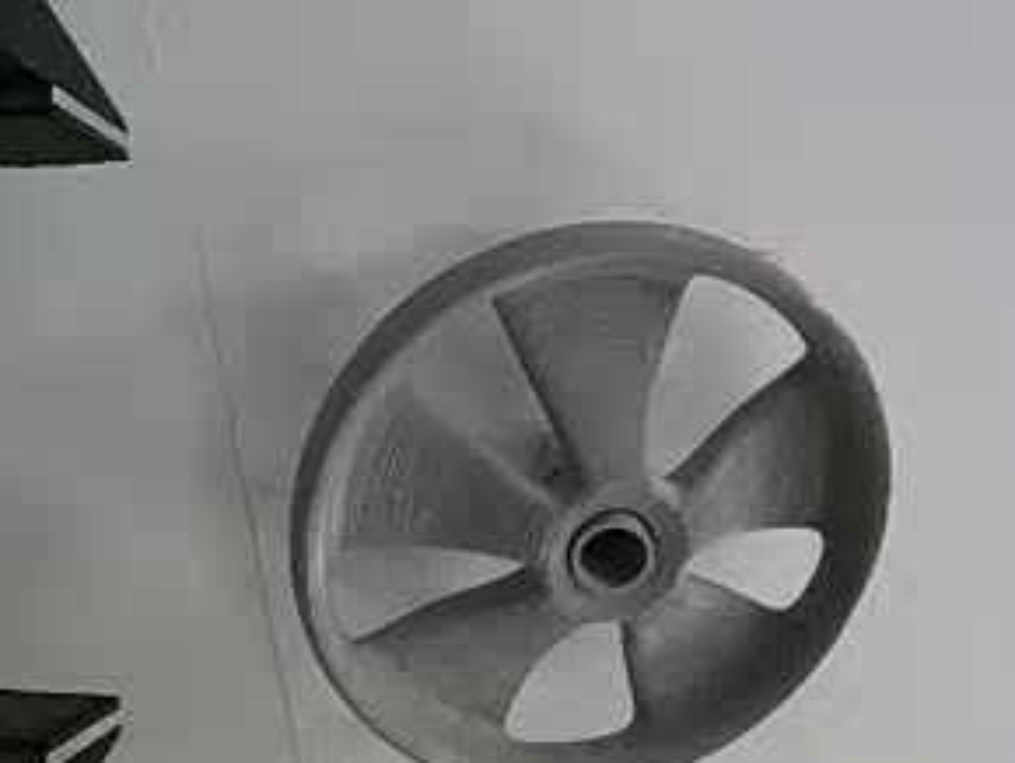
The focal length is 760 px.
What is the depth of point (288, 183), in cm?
38.6
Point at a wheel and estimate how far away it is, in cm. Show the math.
Pixel: (603, 530)
Edges: (292, 509), (887, 509)
Apparent size = 887 - 292 = 595 px
True size ≈ 27.1 cm
Depth = focal length * true size / apparent size = 760 * 27.1 / 595 = 34.6 cm
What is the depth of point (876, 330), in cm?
42.5
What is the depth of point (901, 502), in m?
0.462
